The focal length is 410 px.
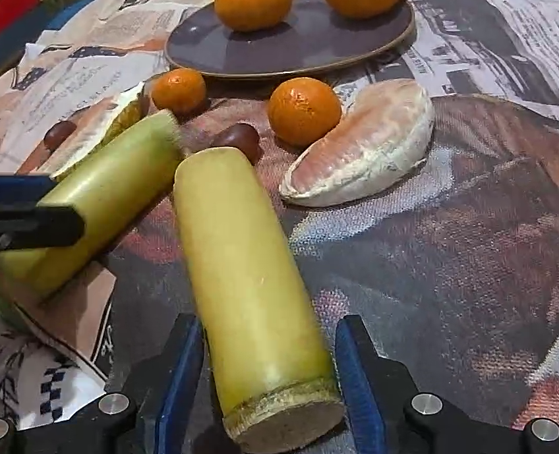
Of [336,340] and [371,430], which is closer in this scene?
[371,430]

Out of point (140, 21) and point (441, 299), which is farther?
point (140, 21)

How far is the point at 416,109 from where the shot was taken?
0.586 feet

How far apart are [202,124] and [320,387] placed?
0.580 feet

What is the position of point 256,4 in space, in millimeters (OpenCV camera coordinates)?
(-16, -172, 283)

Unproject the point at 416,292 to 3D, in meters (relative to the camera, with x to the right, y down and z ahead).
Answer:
(0.050, 0.024, 0.142)

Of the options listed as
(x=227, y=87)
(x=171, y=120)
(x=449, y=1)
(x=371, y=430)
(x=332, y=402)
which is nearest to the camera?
(x=371, y=430)

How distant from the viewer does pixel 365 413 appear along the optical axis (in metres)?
0.078

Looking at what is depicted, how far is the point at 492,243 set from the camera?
15.4 centimetres

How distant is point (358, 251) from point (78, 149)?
0.536 ft

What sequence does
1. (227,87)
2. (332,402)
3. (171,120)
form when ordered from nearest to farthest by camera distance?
(332,402) < (171,120) < (227,87)

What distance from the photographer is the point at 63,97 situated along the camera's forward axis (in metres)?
0.288

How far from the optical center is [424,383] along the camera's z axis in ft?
0.401

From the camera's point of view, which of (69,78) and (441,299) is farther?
(69,78)

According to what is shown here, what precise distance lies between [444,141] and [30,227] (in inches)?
7.55

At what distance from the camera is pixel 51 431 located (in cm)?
6.7

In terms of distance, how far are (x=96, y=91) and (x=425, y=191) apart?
258 mm

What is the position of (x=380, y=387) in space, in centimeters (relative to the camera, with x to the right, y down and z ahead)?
(2.2, 3.5, 8.3)

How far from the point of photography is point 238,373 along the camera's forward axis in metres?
0.103

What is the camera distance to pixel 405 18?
0.266 meters

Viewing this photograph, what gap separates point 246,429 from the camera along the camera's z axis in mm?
96

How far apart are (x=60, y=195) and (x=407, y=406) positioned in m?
0.161

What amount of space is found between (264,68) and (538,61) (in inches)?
8.03
